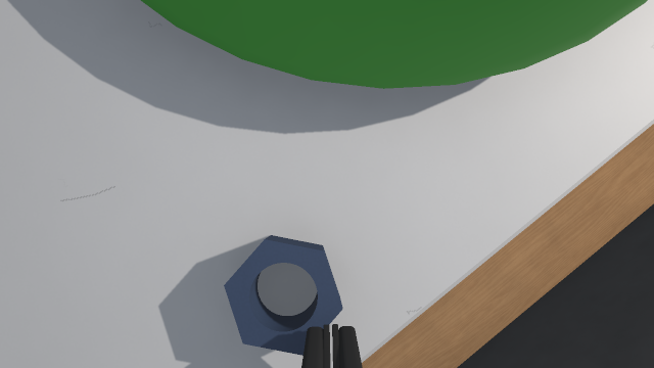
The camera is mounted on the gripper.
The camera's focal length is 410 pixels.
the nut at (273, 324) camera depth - 5 inches
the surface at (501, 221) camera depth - 6 inches
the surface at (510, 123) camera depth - 6 inches
